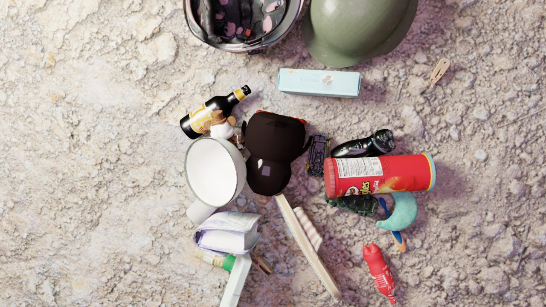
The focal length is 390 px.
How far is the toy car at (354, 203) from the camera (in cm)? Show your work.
Opposite edges: (325, 200), (378, 203)
Real span ~ 12.0 cm
Apparent span = sqrt((378 - 325)**2 + (203 - 200)**2) = 53 px
Depth = focal length * real span / apparent span = 390 * 12.0 / 53 = 88.3 cm
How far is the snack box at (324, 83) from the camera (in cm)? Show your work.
Opposite edges: (278, 80), (360, 85)
Real span ~ 18.0 cm
Apparent span = sqrt((360 - 278)**2 + (85 - 80)**2) = 82 px
Depth = focal length * real span / apparent span = 390 * 18.0 / 82 = 85.6 cm
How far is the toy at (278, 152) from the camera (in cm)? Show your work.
Opposite edges: (272, 112), (272, 196)
Real span ~ 18.3 cm
Apparent span = 196 - 112 = 84 px
Depth = focal length * real span / apparent span = 390 * 18.3 / 84 = 85.0 cm
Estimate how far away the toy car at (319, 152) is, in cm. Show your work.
Opposite edges: (322, 132), (314, 177)
Real span ~ 10.4 cm
Apparent span = sqrt((322 - 314)**2 + (177 - 132)**2) = 46 px
Depth = focal length * real span / apparent span = 390 * 10.4 / 46 = 88.2 cm
